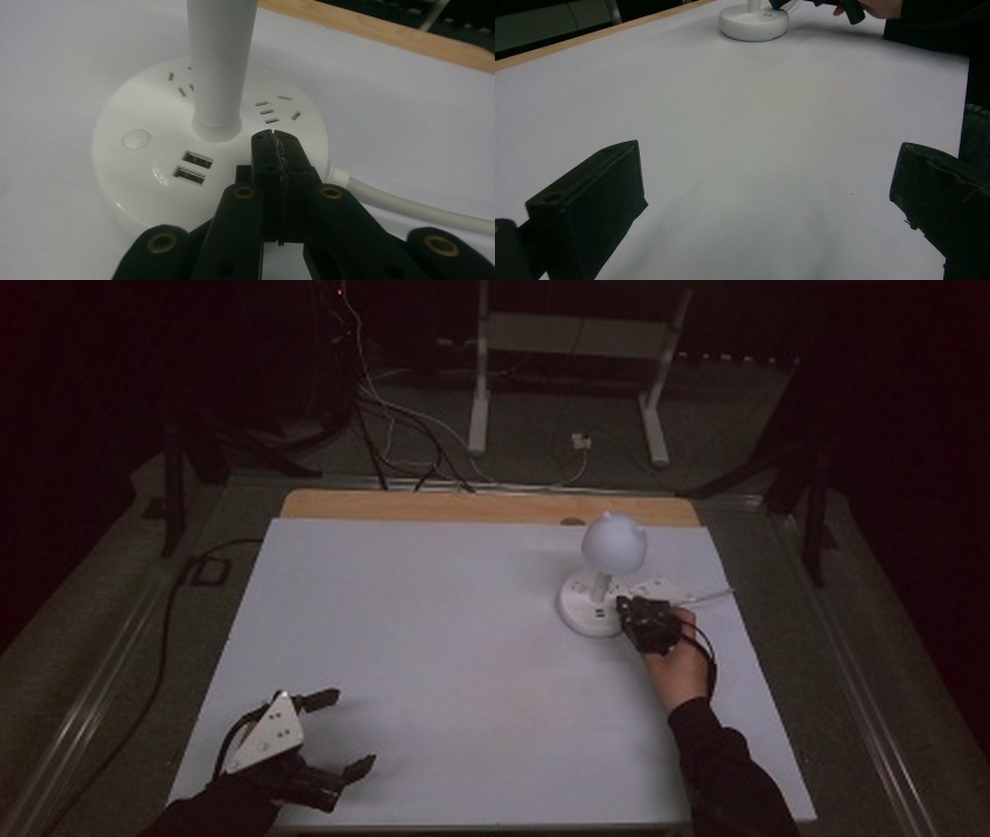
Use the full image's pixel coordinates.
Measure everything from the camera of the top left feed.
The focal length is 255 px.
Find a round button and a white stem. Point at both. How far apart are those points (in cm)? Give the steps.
Round button: at (136, 139), depth ≈ 11.7 cm
White stem: at (218, 64), depth ≈ 9.0 cm
Gap across the image ≈ 4.9 cm
Depth gap = 11.7 - 9.0 = 2.7 cm
Distance = √(gap across the image² + depth gap²) = √(4.9² + 2.7²) = 5.6 cm
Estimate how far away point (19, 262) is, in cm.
10.8
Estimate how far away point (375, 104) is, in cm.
19.7
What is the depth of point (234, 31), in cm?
8.1
